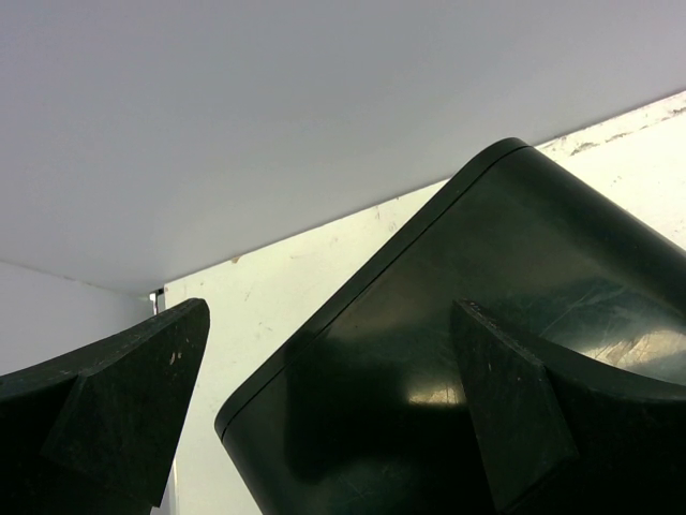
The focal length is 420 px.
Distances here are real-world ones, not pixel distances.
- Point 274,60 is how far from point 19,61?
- 11.5cm
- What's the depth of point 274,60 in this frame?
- 21.7cm
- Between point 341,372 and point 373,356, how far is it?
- 1.5cm
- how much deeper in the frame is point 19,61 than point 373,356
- 2.7cm
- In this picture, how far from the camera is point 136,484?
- 10.0cm
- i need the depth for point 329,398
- 16.3cm
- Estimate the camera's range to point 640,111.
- 31.9cm
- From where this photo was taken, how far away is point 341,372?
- 16.4cm
